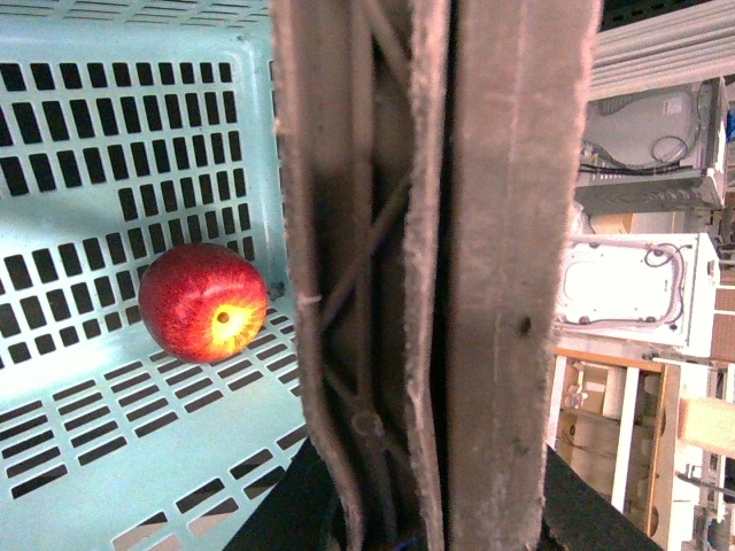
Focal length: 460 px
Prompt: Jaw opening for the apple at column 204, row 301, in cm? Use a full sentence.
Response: Side to side, the width of the apple at column 204, row 301 is about 7 cm.

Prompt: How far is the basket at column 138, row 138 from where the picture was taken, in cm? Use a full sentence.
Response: The distance between the lens and the basket at column 138, row 138 is 27 cm.

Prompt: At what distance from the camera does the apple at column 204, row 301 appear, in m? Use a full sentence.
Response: The camera is separated from the apple at column 204, row 301 by 0.26 m.

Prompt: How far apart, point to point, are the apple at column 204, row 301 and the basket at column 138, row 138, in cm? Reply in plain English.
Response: Straight-line distance, the apple at column 204, row 301 to the basket at column 138, row 138: 11 cm.

